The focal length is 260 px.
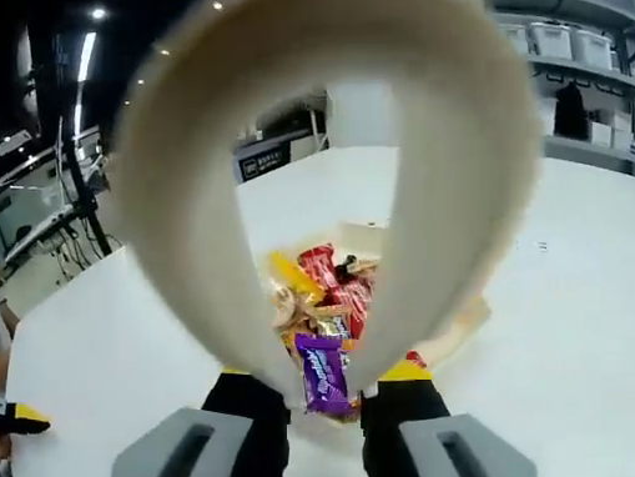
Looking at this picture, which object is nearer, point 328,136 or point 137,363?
point 137,363

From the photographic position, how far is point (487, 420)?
10.7 centimetres

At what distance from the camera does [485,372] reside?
13.8cm

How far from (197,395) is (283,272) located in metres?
0.124

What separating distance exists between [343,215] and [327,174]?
11.50 inches

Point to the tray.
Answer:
[472, 324]

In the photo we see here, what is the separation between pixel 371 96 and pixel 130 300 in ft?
8.072

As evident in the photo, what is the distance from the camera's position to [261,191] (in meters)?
0.635

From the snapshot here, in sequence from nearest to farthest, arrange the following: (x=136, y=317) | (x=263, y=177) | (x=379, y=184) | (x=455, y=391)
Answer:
(x=455, y=391) → (x=136, y=317) → (x=379, y=184) → (x=263, y=177)

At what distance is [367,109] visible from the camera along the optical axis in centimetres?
224.6

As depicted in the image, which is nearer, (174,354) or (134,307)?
(174,354)

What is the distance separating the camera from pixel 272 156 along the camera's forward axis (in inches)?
84.26

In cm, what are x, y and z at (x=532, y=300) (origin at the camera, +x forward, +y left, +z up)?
(17.7, -19.6, -5.9)

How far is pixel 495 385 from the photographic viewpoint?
12.7cm

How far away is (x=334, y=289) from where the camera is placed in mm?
196

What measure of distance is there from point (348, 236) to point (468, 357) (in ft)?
0.582

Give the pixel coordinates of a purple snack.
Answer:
[322, 372]

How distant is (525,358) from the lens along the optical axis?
13.3cm

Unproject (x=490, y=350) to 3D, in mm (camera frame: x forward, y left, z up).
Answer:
(152, -129, -85)
